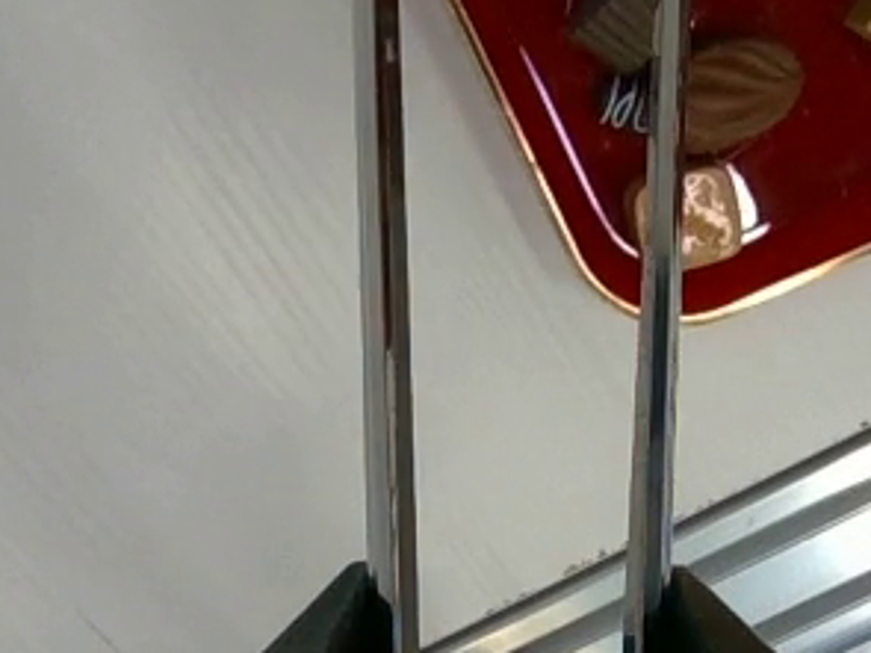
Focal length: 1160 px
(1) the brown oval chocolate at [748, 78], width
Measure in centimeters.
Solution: approx. 2.6 centimeters
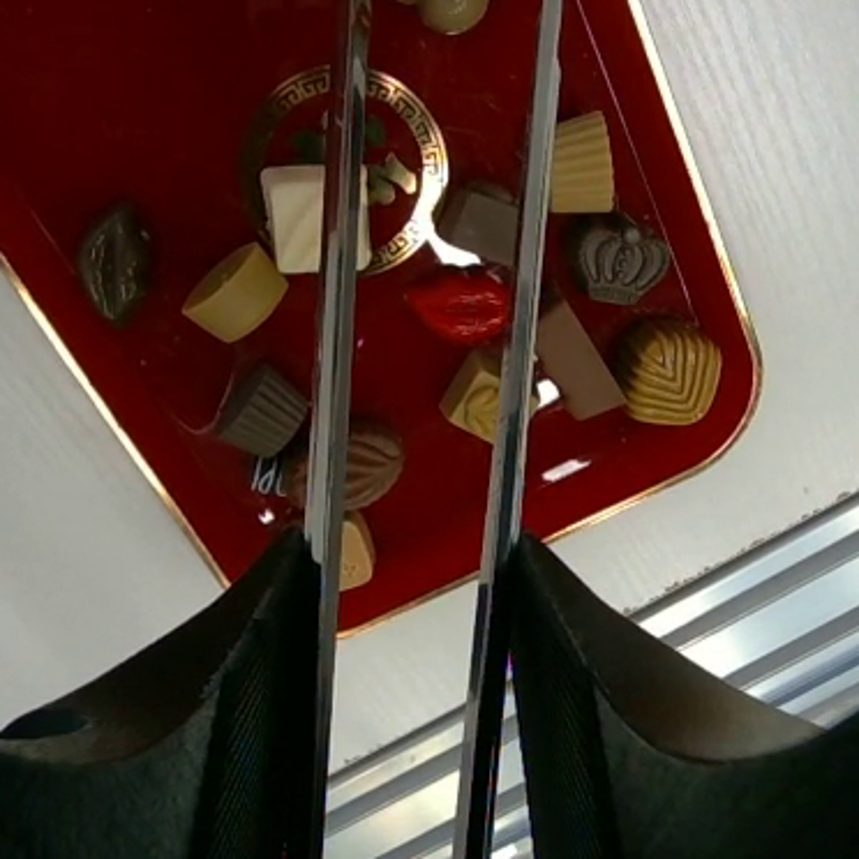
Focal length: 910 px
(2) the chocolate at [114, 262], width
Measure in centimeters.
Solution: approx. 1.7 centimeters
